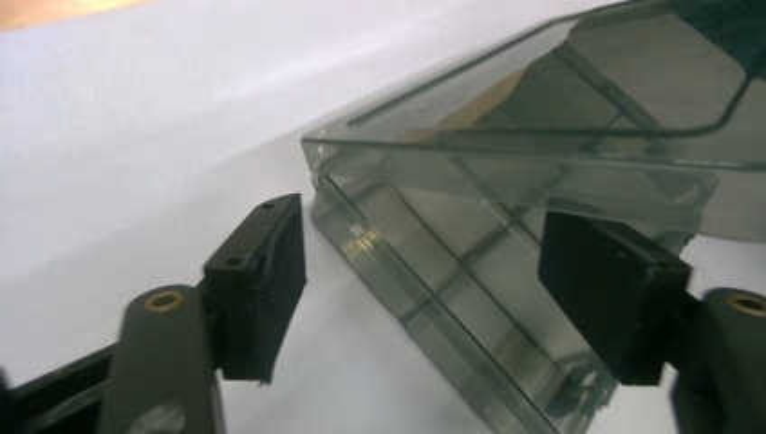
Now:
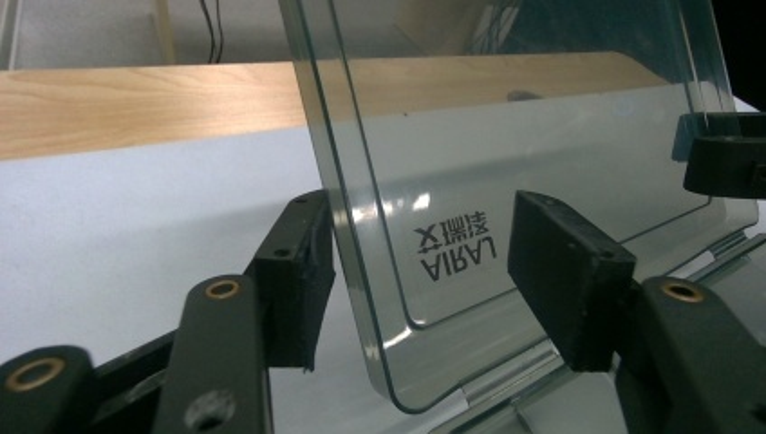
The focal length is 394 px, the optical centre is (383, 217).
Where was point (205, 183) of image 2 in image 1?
[116, 53]
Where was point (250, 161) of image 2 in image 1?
[149, 30]
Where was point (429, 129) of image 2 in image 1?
out of view
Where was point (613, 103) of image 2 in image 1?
out of view
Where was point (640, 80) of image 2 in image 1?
out of view
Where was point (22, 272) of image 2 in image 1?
out of view
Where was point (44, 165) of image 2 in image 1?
out of view
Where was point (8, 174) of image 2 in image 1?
out of view
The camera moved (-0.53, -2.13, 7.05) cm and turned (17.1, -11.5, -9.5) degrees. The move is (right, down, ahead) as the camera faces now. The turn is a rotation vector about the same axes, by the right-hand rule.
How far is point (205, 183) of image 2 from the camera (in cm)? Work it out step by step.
Same point in image 1: (116, 53)
Lens distortion: small
Without the rotation = (116, 53) rotated by (-17.1, 11.5, 9.5) degrees = (250, 160)
Parallax in x = 250 - 205 = 45 px
Pixels from centre = 250 - 383 = -133 px
Depth = (focal length × move right - pixels from centre × move ahead) / parallax = (394 × (-0.53) - (-133) × 7.05) / 45 = (-208.82 - (-937.65)) / 45 = 728.83 / 45 = 16.2 cm
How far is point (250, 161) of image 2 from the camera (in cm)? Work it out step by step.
Same point in image 1: (149, 30)
Lens distortion: small
Without the rotation = (149, 30) rotated by (-17.1, 11.5, 9.5) degrees = (280, 145)
Parallax in x = 280 - 250 = 30 px
Pixels from centre = 280 - 383 = -103 px
Depth = (focal length × move right - pixels from centre × move ahead) / parallax = (394 × (-0.53) - (-103) × 7.05) / 30 = (-208.82 - (-726.15)) / 30 = 517.33 / 30 = 17.2 cm
